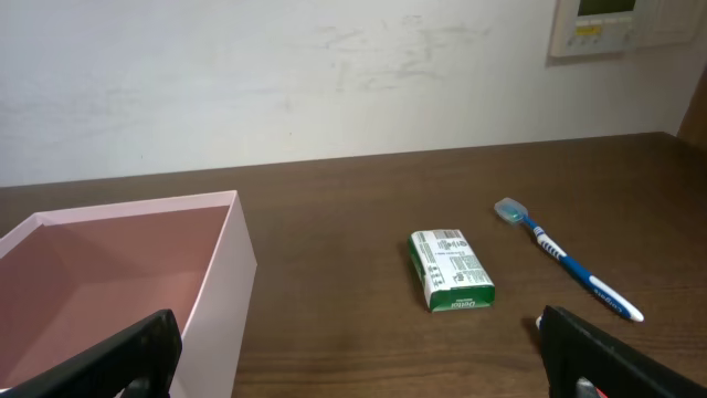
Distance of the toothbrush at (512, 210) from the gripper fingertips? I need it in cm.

The gap from the gripper tips to the toothbrush at (512, 210) is around 37.9 centimetres.

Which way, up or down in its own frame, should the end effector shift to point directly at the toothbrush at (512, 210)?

For pointing at the toothbrush at (512, 210), the required vertical shift in gripper coordinates is down.

